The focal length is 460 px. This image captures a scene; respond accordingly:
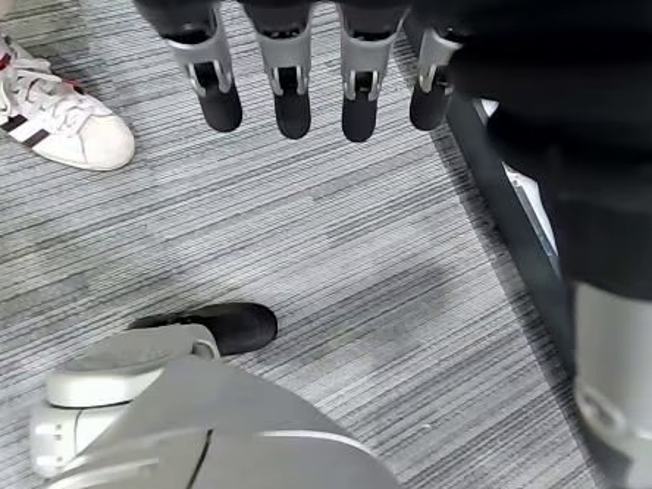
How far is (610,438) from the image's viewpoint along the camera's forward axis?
0.093 m

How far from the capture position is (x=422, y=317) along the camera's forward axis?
67.6cm

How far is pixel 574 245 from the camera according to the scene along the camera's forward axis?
0.209ft

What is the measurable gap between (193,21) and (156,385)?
0.150m

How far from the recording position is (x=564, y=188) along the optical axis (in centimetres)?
5.8

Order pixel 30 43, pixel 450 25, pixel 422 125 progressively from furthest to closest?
pixel 30 43 → pixel 422 125 → pixel 450 25

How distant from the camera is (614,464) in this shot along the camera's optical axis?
10.0 centimetres

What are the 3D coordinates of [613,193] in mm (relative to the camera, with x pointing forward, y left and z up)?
(53, -35, 6)

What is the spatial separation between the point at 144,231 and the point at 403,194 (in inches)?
14.59

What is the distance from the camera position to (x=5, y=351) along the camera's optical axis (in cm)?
55.0

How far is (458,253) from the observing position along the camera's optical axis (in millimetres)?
710

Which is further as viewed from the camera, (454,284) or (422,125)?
(454,284)

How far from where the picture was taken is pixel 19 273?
56.7cm

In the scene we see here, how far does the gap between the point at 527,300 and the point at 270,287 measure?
0.413 m

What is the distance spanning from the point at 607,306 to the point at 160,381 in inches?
7.32

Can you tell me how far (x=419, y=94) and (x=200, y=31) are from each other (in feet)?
0.253

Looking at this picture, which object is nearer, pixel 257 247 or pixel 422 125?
pixel 422 125

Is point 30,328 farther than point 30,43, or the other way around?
point 30,43

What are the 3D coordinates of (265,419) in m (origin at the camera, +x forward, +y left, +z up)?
(0.162, 0.021, -0.060)

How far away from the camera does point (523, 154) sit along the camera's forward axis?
0.200 feet

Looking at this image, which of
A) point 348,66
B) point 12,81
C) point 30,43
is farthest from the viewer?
point 30,43

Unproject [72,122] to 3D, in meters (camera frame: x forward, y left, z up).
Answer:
(0.585, 0.311, 0.151)

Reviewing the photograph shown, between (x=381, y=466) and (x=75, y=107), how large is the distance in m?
0.597
